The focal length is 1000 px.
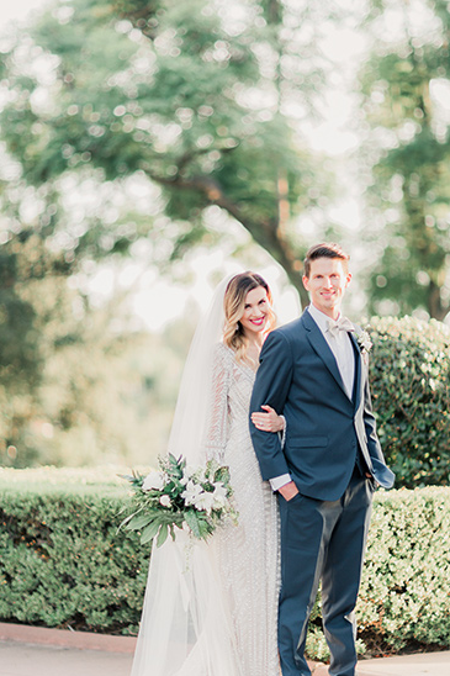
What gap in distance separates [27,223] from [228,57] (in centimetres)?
767

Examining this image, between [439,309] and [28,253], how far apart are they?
10.5m

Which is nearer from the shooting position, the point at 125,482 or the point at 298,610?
the point at 298,610

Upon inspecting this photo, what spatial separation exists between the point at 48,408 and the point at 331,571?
24503 millimetres

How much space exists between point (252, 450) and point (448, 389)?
2737 millimetres

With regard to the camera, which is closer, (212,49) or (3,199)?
(212,49)

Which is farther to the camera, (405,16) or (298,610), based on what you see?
(405,16)

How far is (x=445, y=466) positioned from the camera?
7459 mm

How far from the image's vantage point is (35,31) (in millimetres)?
20257

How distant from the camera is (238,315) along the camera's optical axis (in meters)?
5.19

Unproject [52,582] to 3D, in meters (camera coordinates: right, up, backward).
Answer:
(-1.27, -1.80, -7.31)

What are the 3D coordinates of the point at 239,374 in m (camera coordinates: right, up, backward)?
(0.08, -0.19, -5.20)

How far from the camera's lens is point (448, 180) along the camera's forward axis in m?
19.7

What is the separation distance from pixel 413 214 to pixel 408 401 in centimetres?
1408

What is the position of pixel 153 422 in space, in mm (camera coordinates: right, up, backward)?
(-2581, -3050, -35980)

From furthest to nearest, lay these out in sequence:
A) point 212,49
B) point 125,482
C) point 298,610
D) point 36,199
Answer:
point 36,199 → point 212,49 → point 125,482 → point 298,610

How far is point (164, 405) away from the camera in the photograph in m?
50.9

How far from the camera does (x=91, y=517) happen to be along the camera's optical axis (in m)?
7.09

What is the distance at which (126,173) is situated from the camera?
20.2 metres

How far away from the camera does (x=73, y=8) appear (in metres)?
20.8

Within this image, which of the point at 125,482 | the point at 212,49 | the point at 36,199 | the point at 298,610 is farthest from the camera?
the point at 36,199

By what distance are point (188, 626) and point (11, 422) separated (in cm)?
2449

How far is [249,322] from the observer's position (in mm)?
5227
